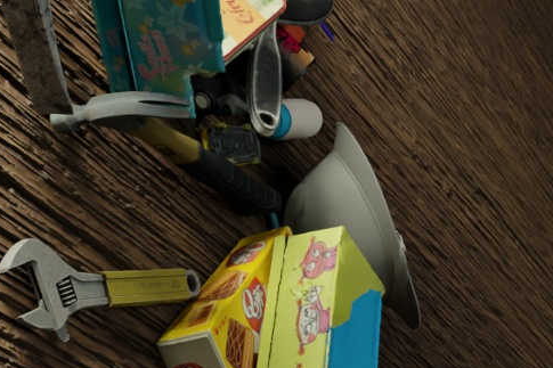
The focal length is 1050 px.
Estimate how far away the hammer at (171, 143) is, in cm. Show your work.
Opposite edges: (51, 114), (282, 209)
Actual size across the view: about 24.6 cm
Size in pixels = sqrt((282 - 51)^2 + (209 - 114)^2) = 250 px
Distance from the camera = focal length * actual size / size in pixels = 1050 * 24.6 / 250 = 103.3 cm
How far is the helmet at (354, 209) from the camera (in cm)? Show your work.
Opposite edges: (283, 209), (419, 320)
Actual size across the view: about 20.8 cm
Size in pixels = sqrt((419 - 283)^2 + (320 - 209)^2) = 176 px
Distance from the camera = focal length * actual size / size in pixels = 1050 * 20.8 / 176 = 124.1 cm
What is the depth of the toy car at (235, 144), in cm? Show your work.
Opposite edges: (201, 140), (260, 148)
Actual size across the view: about 6.7 cm
Size in pixels = sqrt((260 - 201)^2 + (148 - 140)^2) = 60 px
Distance from the camera = focal length * actual size / size in pixels = 1050 * 6.7 / 60 = 117.2 cm
